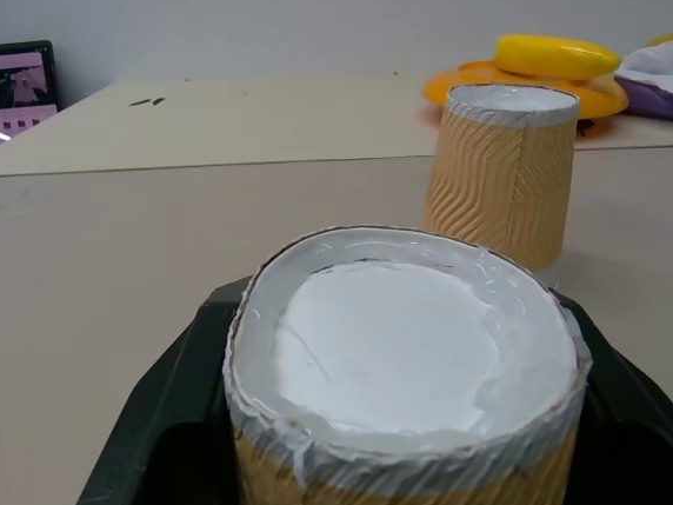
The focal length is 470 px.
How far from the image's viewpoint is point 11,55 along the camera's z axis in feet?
2.136

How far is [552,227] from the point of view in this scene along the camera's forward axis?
193 mm

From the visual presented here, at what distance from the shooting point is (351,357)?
63 mm

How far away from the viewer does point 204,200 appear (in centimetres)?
31.6

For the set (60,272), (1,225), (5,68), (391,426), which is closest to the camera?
(391,426)

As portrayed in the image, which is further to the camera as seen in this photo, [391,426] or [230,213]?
[230,213]

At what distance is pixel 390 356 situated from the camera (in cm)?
6.3

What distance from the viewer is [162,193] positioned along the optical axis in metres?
0.329

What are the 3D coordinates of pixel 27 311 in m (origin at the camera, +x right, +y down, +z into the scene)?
(-0.143, 0.027, 0.211)

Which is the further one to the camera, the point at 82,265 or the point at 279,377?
the point at 82,265

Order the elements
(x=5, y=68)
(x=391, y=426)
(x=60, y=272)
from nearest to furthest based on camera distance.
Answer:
(x=391, y=426) → (x=60, y=272) → (x=5, y=68)

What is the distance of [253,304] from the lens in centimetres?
6.8

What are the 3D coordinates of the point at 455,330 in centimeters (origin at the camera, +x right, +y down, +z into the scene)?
(1.7, 1.1, 6.7)

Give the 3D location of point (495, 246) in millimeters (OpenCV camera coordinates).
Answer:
(66, -2, 191)

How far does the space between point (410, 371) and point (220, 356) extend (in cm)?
2.6

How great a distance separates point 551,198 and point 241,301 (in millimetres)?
157

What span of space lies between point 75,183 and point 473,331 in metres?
0.365

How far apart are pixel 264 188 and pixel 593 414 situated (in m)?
0.289

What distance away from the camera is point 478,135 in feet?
0.585

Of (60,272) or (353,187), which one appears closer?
(60,272)

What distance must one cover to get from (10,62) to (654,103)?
80.8 centimetres

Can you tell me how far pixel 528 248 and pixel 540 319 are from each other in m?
0.135

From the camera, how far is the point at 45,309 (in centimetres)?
21.2
